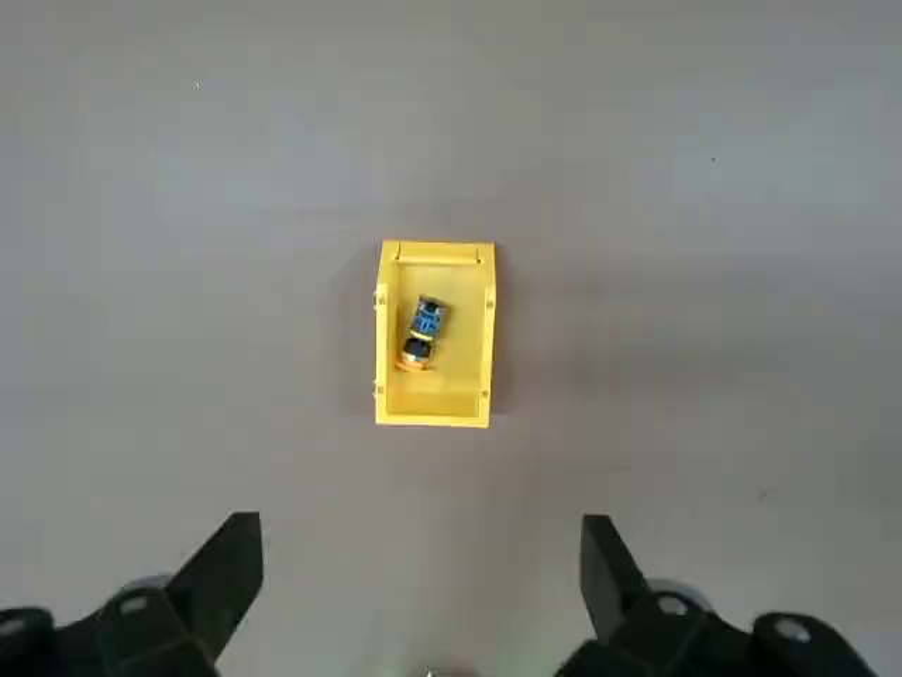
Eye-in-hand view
gap fingertips the screws seen at x=671, y=607 = 8 cm
